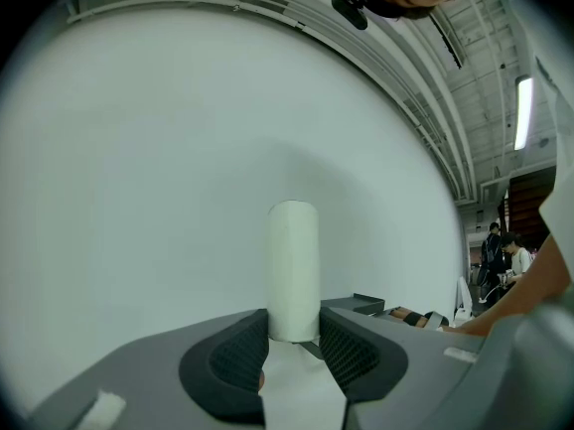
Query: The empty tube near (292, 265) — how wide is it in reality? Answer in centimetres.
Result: About 4 centimetres across.
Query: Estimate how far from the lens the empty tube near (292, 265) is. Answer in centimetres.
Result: It's roughly 10 centimetres from the lens.
